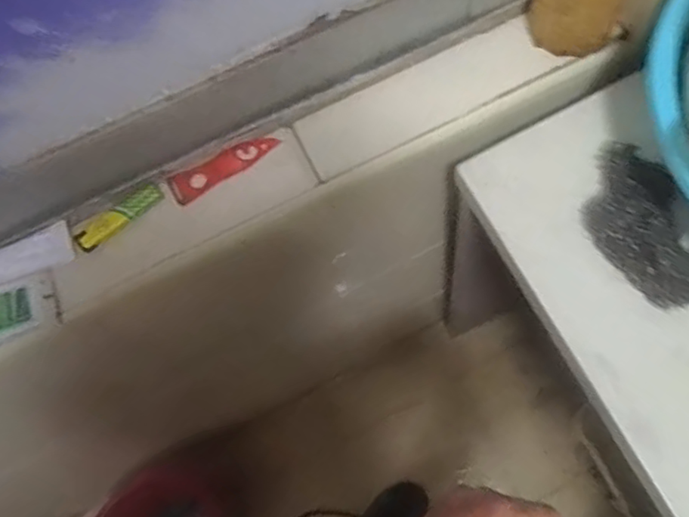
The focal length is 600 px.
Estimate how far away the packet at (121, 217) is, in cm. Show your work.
Opposite edges: (76, 244), (158, 185)
Real size ≈ 8.8 cm
Size in pixels = √((158 − 76)² + (244 − 185)²) = 101 px
Distance from the camera = focal length × real size ÷ size in pixels = 600 × 8.8 ÷ 101 = 52.3 cm
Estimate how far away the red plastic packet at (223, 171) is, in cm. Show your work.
Opposite edges: (172, 194), (280, 140)
Real size ≈ 10.9 cm
Size in pixels = √((280 − 172)² + (194 − 140)²) = 121 px
Distance from the camera = focal length × real size ÷ size in pixels = 600 × 10.9 ÷ 121 = 54.0 cm
